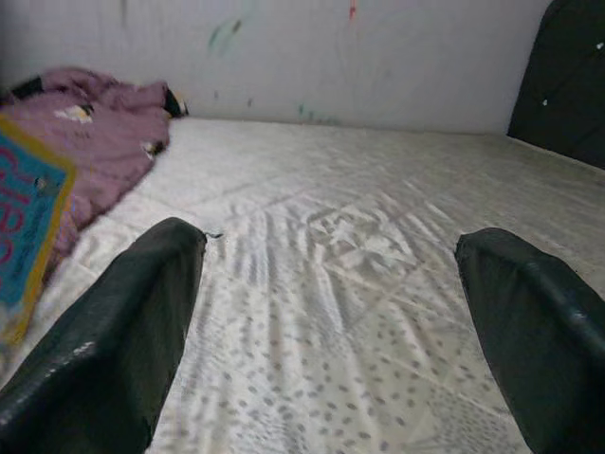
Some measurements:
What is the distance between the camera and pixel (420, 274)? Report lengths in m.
0.513
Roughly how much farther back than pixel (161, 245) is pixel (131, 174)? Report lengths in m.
0.672
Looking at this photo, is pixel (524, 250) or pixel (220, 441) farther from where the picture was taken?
pixel (220, 441)
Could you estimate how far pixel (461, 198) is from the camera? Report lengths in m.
0.818
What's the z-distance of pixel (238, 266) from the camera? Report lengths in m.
0.498
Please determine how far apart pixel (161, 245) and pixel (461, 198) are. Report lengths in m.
0.828
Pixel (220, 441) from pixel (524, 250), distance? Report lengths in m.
0.272
